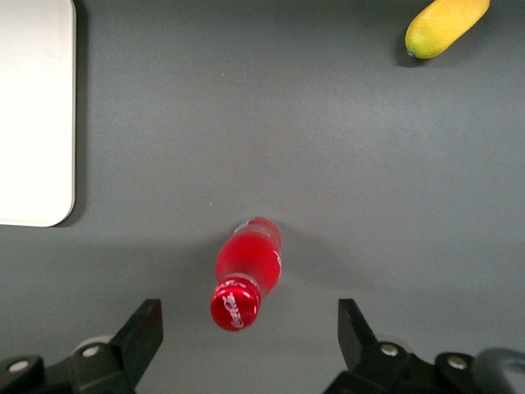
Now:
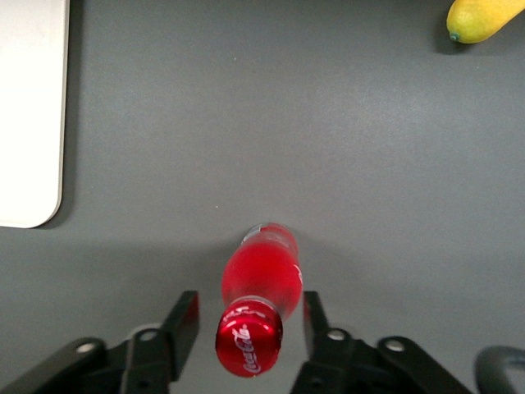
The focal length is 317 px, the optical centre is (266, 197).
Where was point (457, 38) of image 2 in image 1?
[413, 55]
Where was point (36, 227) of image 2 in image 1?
[53, 226]
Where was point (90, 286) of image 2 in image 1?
[102, 275]
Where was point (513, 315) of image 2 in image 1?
[466, 290]
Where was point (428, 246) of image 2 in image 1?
[394, 233]
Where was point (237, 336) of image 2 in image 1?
[226, 301]
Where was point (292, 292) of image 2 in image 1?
[271, 272]
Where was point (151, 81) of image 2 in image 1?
[150, 95]
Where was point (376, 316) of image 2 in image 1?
[351, 294]
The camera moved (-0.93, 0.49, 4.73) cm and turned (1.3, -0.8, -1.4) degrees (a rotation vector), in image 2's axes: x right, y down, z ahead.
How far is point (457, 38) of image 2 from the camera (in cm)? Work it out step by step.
Same point in image 1: (413, 55)
Lens distortion: small
Without the rotation = (413, 55) rotated by (-1.3, 0.8, 1.4) degrees = (420, 66)
Shift in x = 420 − 457 = -37 px
Pixels from centre = 420 − 266 = 154 px
Depth = (focal length × move right − pixels from centre × move ahead) ÷ shift = (317 × (-0.93) − 154 × 4.73) ÷ (-37) = (-294.81 − 728.42) ÷ (-37) = -1023.23 ÷ (-37) = 27.7 cm
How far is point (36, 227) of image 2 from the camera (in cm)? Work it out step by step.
Same point in image 1: (53, 226)
Lens distortion: small
Without the rotation = (53, 226) rotated by (-1.3, 0.8, 1.4) degrees = (58, 228)
Shift in x = 58 − 36 = 22 px
Pixels from centre = 58 − 266 = -208 px
Depth = (focal length × move right − pixels from centre × move ahead) ÷ shift = (317 × (-0.93) − (-208) × 4.73) ÷ 22 = (-294.81 − (-983.84)) ÷ 22 = 689.03 ÷ 22 = 31.3 cm
